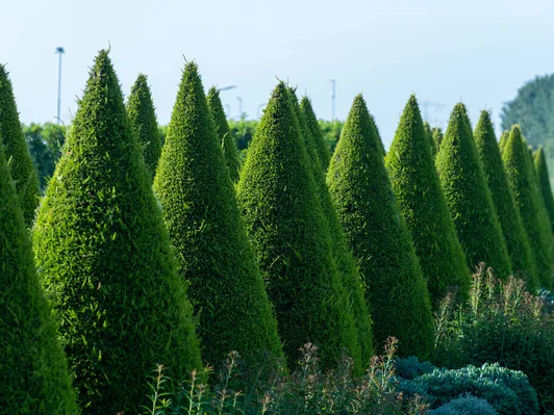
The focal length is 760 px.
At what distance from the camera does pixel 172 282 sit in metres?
5.38

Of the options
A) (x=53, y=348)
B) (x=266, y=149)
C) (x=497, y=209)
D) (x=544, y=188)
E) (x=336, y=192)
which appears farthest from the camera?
(x=544, y=188)

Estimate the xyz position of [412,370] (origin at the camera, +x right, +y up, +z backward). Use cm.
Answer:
(143, -171, -793)

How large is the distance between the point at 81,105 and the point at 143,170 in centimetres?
65

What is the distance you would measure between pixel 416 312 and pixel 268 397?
5147 mm

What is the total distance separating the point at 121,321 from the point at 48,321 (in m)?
0.70

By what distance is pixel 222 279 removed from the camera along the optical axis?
633 centimetres

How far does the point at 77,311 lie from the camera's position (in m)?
5.18

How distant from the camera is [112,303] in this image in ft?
17.0

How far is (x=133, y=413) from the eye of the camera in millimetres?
5194

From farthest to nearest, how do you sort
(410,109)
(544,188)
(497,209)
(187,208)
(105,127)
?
(544,188), (497,209), (410,109), (187,208), (105,127)

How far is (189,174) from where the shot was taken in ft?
21.2

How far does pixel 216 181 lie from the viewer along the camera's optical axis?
21.1ft

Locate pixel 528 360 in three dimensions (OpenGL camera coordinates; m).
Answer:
(2.91, -1.77, -8.72)

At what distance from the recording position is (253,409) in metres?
4.98

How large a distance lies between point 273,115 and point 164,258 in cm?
278

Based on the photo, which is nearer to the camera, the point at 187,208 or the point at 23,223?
the point at 23,223

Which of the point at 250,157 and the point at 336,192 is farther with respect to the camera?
the point at 336,192

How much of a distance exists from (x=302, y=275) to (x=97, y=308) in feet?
8.65

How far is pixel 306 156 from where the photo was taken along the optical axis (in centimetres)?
770

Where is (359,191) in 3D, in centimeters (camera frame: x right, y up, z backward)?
(100, 19, -917)

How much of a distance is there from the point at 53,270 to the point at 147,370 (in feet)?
3.12

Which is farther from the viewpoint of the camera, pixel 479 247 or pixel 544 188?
pixel 544 188
